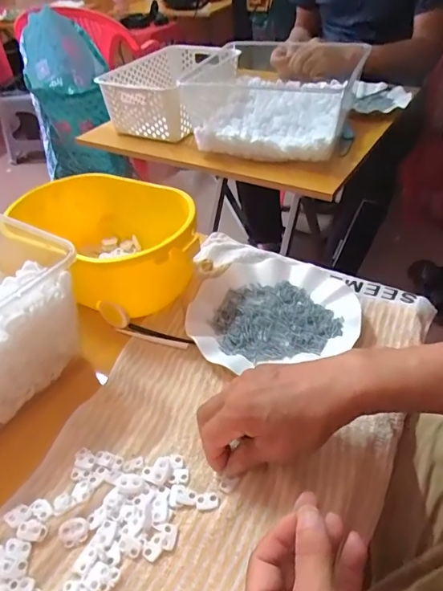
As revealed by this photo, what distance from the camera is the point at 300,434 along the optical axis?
340 millimetres

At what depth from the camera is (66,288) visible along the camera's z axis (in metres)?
0.424

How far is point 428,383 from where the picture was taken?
0.344 metres

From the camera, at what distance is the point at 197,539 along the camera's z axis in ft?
1.145

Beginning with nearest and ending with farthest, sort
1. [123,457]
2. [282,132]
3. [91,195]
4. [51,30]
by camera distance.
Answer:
[123,457] < [91,195] < [282,132] < [51,30]

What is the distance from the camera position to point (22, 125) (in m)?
2.252

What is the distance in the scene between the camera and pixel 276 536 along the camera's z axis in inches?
11.89

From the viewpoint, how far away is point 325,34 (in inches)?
55.91

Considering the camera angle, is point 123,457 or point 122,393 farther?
point 122,393

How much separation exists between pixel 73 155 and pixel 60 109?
0.738 ft

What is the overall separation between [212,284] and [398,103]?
76.0 centimetres

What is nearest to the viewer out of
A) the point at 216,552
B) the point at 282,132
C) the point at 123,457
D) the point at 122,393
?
the point at 216,552

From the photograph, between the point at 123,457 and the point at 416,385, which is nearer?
the point at 416,385

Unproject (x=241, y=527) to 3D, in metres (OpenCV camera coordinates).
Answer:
(0.015, 0.181, 0.352)

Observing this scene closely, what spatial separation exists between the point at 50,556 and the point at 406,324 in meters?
0.440

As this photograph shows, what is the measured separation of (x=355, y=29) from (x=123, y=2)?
4.268ft

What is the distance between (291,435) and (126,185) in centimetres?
40.6

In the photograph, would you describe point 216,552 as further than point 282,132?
No

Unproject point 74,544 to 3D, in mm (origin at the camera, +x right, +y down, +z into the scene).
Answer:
(-115, 194, 352)

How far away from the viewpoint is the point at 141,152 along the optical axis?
0.942 m

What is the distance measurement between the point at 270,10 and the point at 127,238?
1.454m

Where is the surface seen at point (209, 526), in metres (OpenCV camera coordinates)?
(-0.010, 0.182, 0.355)

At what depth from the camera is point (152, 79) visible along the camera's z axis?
41.12 inches
